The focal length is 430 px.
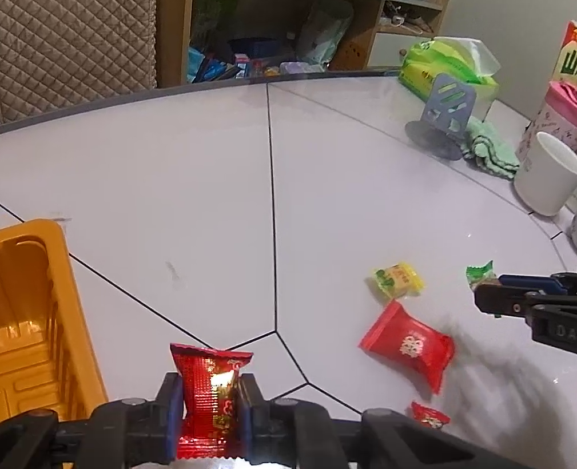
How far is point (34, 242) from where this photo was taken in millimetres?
228

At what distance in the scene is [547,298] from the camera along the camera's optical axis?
8.44 inches

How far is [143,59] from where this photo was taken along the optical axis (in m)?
0.99

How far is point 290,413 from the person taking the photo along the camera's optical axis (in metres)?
0.10

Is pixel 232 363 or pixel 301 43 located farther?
pixel 301 43

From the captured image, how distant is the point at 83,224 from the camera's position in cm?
32.7

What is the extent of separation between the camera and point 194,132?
452 mm

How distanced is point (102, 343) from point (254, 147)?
271 millimetres

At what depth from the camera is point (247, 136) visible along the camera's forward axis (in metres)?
0.47

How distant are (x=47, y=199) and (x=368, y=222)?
0.30 meters

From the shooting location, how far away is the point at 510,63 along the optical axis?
3.736 feet

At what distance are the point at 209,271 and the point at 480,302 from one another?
201 mm

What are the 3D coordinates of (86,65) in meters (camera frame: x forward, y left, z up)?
(0.920, 0.483, 0.438)

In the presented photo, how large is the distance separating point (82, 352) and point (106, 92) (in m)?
0.99

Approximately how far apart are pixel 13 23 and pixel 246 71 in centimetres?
62.2

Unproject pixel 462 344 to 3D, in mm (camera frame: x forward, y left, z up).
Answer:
(331, -150, -87)

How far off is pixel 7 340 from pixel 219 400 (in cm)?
19.2

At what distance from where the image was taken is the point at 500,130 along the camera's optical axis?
67.6cm

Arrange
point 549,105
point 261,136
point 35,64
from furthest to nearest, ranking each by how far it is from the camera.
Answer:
point 35,64, point 549,105, point 261,136

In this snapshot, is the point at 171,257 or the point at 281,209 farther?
the point at 281,209

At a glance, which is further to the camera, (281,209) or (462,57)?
(462,57)

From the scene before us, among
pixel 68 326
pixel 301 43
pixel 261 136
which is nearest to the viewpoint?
pixel 68 326

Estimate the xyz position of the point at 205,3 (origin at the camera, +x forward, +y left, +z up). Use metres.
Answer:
(1.212, 0.232, 0.749)
